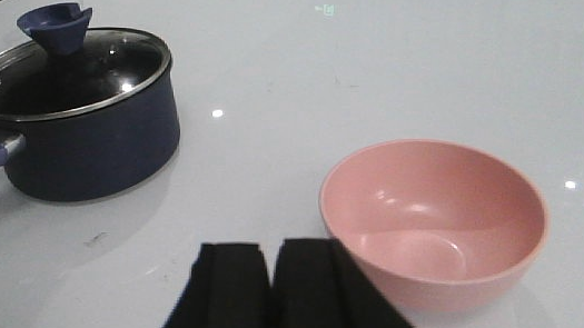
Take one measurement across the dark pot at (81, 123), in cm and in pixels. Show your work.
Real span ≈ 14.6 cm
Edge pixels: (29, 43), (47, 200)
Span in pixels = √((47 - 29)² + (200 - 43)²) = 158 px
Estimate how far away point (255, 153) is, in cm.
50.5
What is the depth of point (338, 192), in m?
0.371
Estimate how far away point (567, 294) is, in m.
0.348
